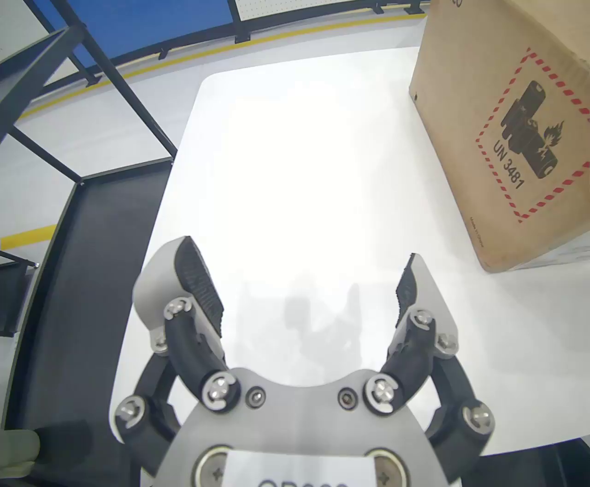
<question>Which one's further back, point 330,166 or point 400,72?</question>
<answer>Point 400,72</answer>
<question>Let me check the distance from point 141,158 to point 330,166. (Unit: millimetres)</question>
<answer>1468 millimeters</answer>
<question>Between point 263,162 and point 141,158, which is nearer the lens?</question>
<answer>Point 263,162</answer>
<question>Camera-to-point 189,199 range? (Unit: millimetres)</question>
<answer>314 millimeters</answer>
